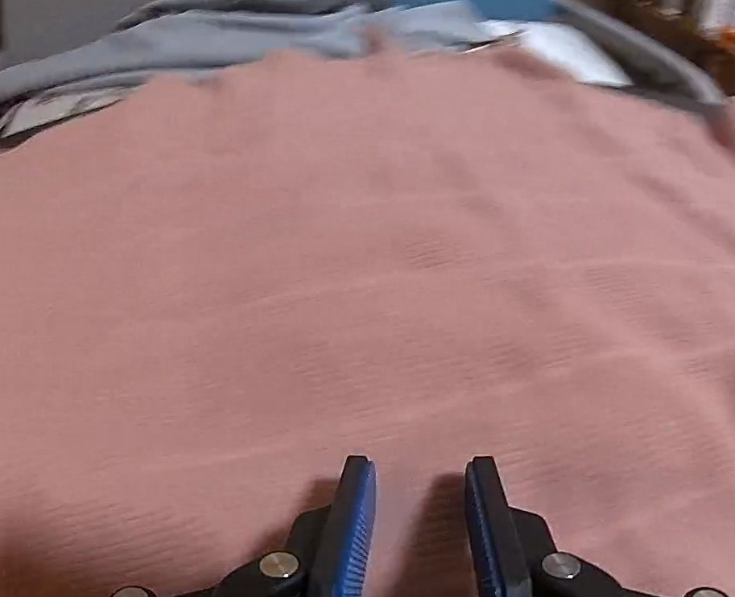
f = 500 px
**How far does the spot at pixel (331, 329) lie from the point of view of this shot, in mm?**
Approx. 187 millimeters.

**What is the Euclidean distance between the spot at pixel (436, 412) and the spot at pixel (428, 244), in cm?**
Approx. 9.1 centimeters.

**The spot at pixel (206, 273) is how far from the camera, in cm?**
Approx. 20.9 centimeters.

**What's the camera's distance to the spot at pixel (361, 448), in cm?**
Approx. 15.0 centimeters.

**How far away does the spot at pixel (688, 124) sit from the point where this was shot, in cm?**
Approx. 39.3 centimeters.

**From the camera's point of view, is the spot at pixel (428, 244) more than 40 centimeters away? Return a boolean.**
False

